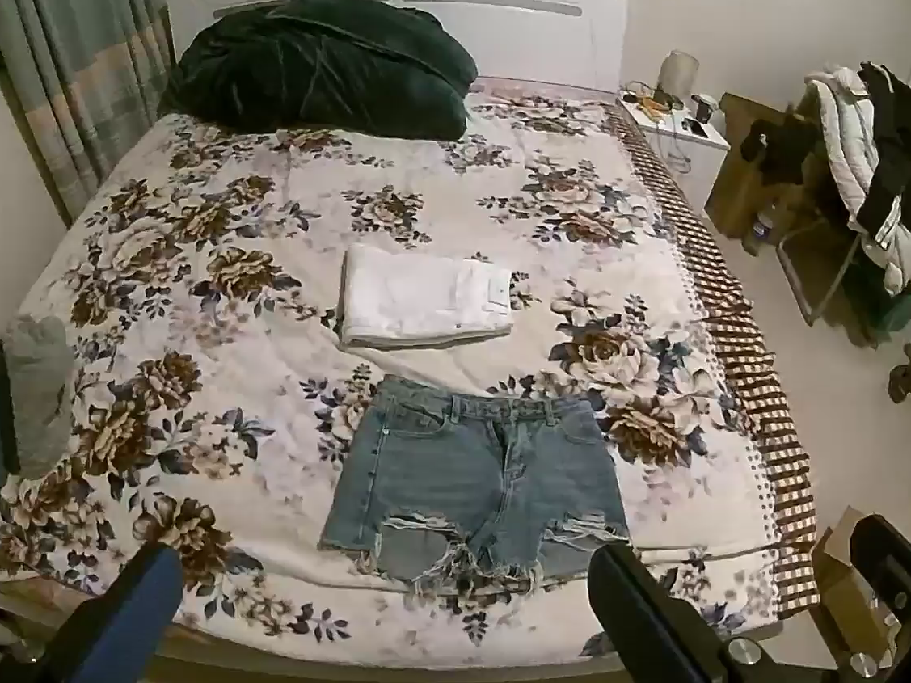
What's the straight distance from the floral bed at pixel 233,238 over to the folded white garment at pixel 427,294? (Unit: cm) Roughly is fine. It comes to 49 centimetres.
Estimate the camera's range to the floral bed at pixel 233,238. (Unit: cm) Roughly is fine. About 106 centimetres from the camera.
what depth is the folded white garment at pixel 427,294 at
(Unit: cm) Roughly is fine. It's about 91 centimetres away.
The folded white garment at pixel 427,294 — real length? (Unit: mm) around 323 millimetres
